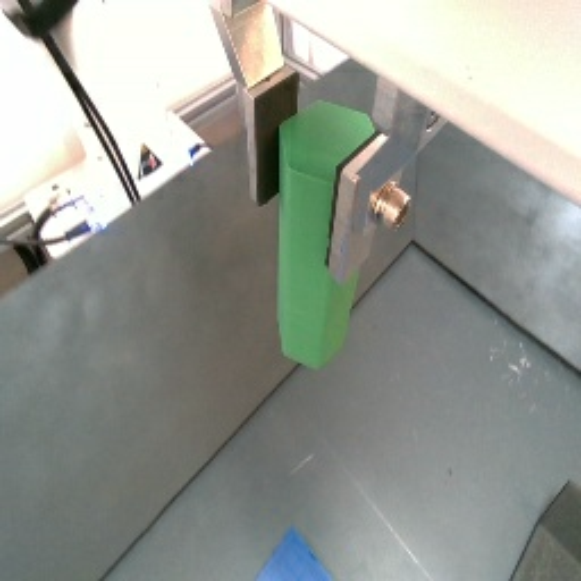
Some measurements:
Prompt: How far off is point [271, 509] from whoever took this picture? Answer in mm. Tell me briefly.
Response: Looking through the camera, point [271, 509] is about 353 mm away.

Prompt: Order point [507, 386] and point [250, 110] by distance to the camera: which is closest? Tell me briefly.
Response: Depth-wise, of point [507, 386] and point [250, 110], the nearer is point [250, 110].

Prompt: Give the depth of point [420, 325] relative to the camera. Answer in mm. Tell me briefly.
Response: The photo places point [420, 325] at a depth of 447 mm.

Prompt: Estimate the distance from the camera to point [570, 321]. Answer in mm. Tell me briefly.
Response: Looking through the camera, point [570, 321] is about 398 mm away.

Prompt: distance from point [271, 509] to point [420, 325]? Answer in mm. Answer in a sentence.
Response: The segment joining point [271, 509] and point [420, 325] has a length of 246 mm.

Prompt: Point [173, 278] — depth? Answer in mm. Tell me briefly.
Response: The distance between the lens and point [173, 278] is 356 mm.

